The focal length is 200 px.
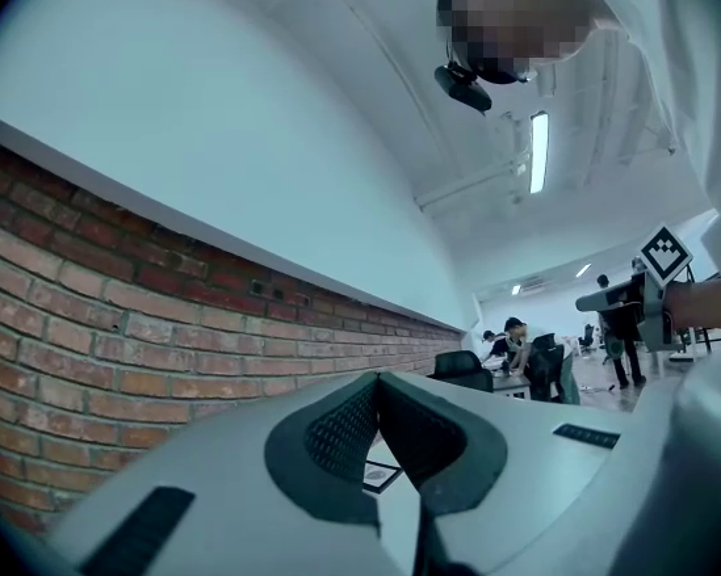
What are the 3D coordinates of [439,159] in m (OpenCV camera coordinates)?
(0.872, -1.443, 1.868)

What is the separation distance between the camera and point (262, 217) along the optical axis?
0.482 metres

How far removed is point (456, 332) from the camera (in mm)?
2741

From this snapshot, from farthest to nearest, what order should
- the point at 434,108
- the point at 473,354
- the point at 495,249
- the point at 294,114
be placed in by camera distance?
1. the point at 495,249
2. the point at 434,108
3. the point at 473,354
4. the point at 294,114

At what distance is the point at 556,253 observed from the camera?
93.16 inches

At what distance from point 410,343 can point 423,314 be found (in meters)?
0.227

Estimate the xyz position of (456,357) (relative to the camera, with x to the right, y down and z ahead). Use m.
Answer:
(0.669, 0.500, 1.277)

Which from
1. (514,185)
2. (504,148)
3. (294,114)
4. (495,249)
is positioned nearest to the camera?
(294,114)

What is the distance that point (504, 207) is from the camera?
243.7 cm

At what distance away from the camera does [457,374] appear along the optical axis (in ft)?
4.035

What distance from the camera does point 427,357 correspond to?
154.5 centimetres

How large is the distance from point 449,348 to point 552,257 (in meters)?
2.374

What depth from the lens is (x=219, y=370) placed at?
0.428 m

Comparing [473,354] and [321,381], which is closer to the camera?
[321,381]

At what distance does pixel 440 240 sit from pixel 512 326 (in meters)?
1.514

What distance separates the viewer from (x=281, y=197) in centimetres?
54.8

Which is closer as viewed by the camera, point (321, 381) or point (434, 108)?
point (321, 381)

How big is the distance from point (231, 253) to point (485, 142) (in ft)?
8.621

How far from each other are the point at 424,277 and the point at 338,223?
1002mm

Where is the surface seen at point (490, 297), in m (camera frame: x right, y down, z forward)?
(3.647, 0.295, 4.947)

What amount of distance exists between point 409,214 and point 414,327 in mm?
980

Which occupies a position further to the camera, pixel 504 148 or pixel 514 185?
pixel 514 185

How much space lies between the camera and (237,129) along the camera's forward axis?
43.9 centimetres
